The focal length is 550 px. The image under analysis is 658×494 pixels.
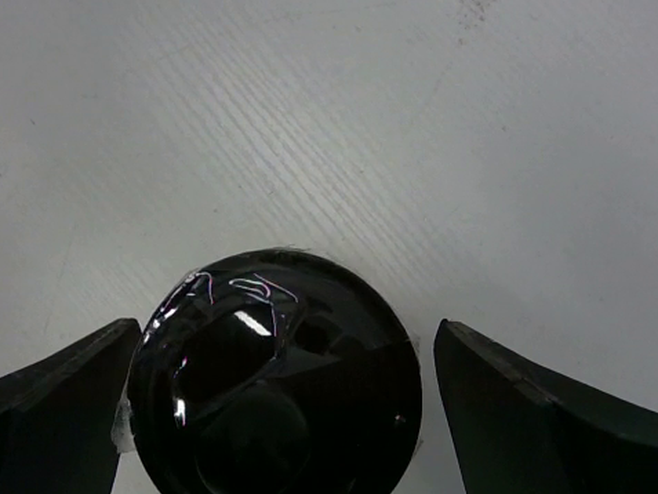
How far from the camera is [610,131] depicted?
219 millimetres

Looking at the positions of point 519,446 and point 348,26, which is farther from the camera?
point 348,26

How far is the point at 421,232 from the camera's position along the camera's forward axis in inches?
8.55

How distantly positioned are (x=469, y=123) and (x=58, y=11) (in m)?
0.18

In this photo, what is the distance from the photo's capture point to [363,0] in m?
0.22

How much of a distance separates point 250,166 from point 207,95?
34 millimetres

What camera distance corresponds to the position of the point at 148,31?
0.720 ft

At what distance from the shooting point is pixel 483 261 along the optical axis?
0.22m

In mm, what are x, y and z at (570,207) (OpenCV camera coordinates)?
(93, -15, 218)

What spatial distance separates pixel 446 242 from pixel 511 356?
10.6 centimetres

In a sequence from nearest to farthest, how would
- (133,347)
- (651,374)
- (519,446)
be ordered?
(519,446), (133,347), (651,374)

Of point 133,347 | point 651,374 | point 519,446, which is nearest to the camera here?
point 519,446

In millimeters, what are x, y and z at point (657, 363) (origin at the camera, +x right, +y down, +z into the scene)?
(125, 45, 216)

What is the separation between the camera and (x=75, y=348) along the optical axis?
0.12 m

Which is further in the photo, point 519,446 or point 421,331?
point 421,331

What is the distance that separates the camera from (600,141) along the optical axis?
219 millimetres

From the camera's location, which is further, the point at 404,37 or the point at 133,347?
the point at 404,37

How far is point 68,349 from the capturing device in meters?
0.11

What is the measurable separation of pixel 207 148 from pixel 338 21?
73mm

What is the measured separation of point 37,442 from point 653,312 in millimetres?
216

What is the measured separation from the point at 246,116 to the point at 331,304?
0.13 m

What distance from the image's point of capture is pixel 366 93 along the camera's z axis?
219 mm

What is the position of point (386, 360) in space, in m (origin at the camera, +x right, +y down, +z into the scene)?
(0.012, 0.023, 0.113)
